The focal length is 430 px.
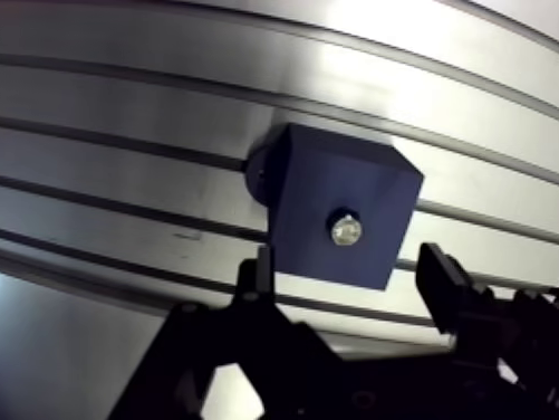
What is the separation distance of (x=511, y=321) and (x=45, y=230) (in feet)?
1.081

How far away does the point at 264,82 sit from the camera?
27.3 centimetres

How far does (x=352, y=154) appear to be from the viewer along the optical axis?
0.758 ft

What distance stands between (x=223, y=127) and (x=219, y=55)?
49 mm

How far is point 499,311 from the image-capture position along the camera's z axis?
12.4 cm

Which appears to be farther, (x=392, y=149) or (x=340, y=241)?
(x=392, y=149)

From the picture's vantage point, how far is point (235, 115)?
0.922ft

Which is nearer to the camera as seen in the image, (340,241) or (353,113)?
(340,241)

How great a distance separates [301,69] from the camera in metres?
0.270

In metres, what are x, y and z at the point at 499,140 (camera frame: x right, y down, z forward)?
(0.163, -0.052, 0.285)

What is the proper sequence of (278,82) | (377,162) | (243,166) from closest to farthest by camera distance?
(377,162) → (278,82) → (243,166)

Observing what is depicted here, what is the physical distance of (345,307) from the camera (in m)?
0.345

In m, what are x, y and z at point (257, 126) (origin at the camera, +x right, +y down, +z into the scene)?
(-0.015, -0.056, 0.284)

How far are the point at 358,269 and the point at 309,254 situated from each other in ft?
0.101

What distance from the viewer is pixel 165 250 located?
0.319 meters

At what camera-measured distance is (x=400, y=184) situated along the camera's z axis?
0.225 m

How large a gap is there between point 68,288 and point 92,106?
0.152m

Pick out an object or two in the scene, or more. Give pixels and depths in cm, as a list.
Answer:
- blue block [344,207]: 22.9 cm
- bolt [346,231]: 22.7 cm
